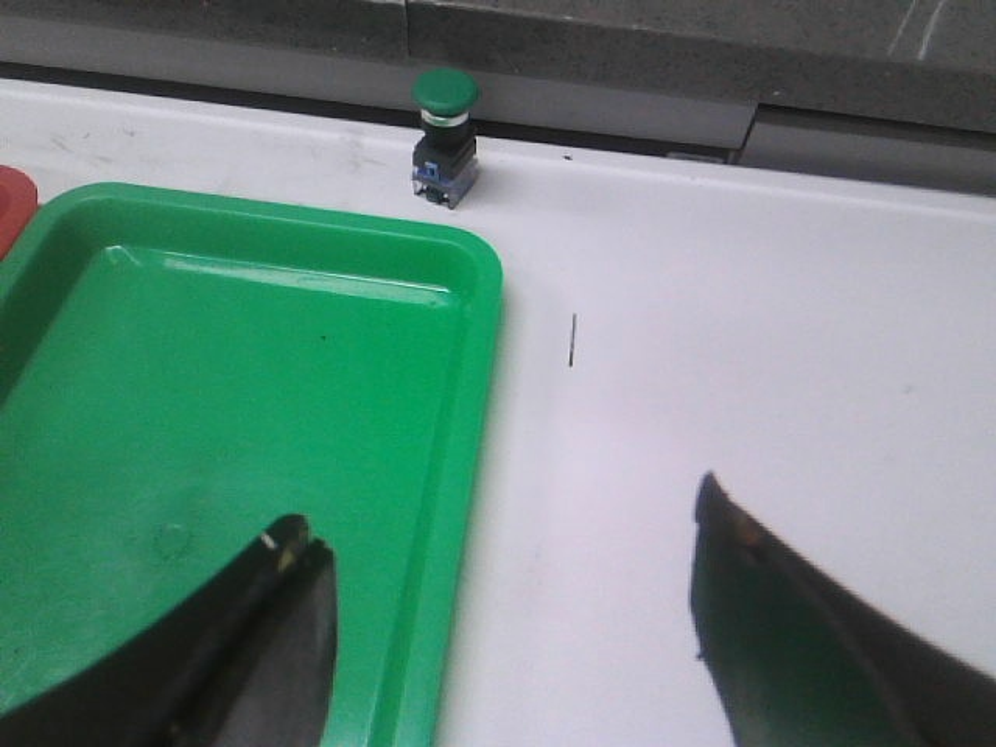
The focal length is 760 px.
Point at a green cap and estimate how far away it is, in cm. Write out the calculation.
Location: (444, 92)
Edges: (413, 92), (478, 92)
Apparent span = 478 - 413 = 65 px
True span ≈ 3.7 cm
Depth = focal length * true span / apparent span = 760 * 3.7 / 65 = 43.3 cm
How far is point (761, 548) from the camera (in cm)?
9.5
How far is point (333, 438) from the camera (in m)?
0.39
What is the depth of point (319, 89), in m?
0.53
